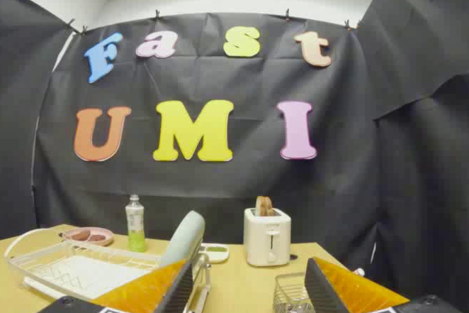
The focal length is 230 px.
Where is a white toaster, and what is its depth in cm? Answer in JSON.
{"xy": [267, 237], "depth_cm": 60.3}
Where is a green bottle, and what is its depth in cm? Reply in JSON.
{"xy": [135, 223], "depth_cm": 65.7}
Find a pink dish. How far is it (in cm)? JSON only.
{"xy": [90, 235], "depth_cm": 69.7}
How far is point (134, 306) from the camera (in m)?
0.076
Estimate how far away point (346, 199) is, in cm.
94.0
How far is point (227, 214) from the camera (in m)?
0.922
